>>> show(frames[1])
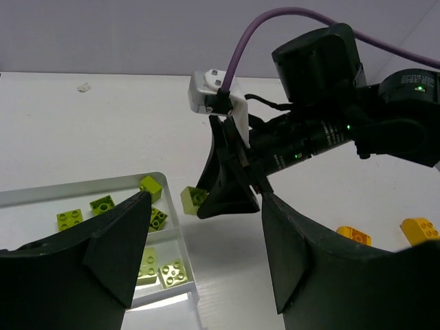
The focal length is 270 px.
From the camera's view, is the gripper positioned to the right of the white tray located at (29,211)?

Yes.

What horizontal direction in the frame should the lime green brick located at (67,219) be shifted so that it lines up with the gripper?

right

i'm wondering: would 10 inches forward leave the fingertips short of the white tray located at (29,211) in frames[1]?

No.

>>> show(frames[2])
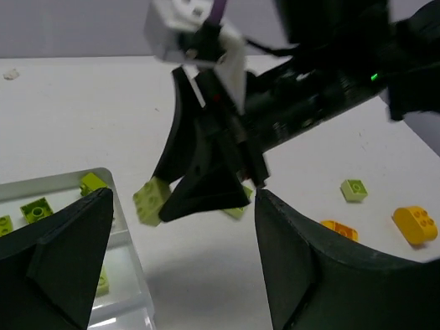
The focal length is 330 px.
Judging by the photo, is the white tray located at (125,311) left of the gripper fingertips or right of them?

left

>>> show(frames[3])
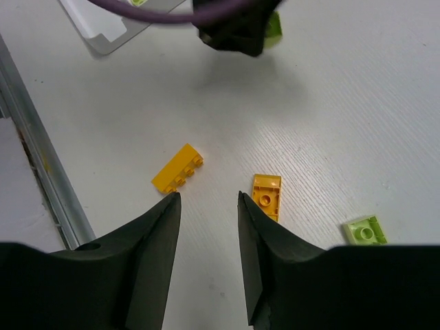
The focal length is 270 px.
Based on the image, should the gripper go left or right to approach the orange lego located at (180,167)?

left

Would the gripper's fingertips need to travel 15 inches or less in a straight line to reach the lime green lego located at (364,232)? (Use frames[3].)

Yes.

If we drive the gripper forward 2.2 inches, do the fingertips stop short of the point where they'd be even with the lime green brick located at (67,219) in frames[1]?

Yes.

